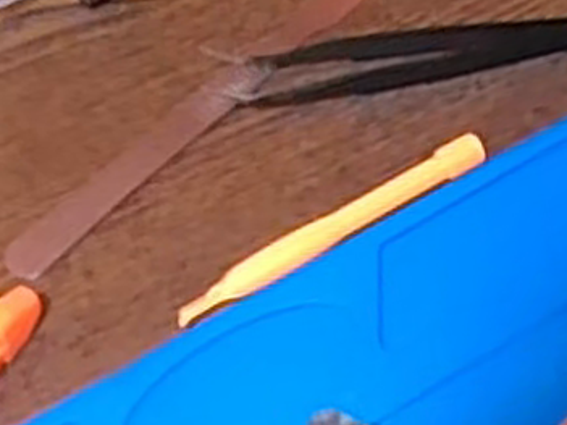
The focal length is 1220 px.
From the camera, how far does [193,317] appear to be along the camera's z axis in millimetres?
284

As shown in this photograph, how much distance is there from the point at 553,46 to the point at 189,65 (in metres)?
0.10

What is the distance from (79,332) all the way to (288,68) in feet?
0.28

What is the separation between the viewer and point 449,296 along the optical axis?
28.1 centimetres

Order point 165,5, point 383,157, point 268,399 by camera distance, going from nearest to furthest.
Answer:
point 268,399 < point 383,157 < point 165,5

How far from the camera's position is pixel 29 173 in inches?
12.34

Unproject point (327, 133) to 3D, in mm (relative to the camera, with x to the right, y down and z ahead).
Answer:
(11, -20, 310)

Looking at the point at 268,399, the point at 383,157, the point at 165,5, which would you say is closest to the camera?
the point at 268,399

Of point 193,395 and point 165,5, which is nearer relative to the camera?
point 193,395

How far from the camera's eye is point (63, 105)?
32.3 cm

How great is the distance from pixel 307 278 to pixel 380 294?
1.7cm

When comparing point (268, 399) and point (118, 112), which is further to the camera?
point (118, 112)

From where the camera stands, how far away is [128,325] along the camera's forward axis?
28.8cm

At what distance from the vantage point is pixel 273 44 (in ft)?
1.07

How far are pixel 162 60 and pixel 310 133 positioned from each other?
4.7cm

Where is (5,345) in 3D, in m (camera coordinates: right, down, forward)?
(-0.061, 0.029, 0.280)

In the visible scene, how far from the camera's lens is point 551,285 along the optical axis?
280mm

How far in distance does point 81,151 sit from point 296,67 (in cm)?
5.8

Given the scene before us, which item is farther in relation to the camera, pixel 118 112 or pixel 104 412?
pixel 118 112

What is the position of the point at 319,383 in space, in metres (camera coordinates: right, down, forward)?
(0.008, 0.038, 0.273)

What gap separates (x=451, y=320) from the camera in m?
0.28

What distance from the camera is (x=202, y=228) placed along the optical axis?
30.0cm

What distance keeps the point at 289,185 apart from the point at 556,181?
65mm
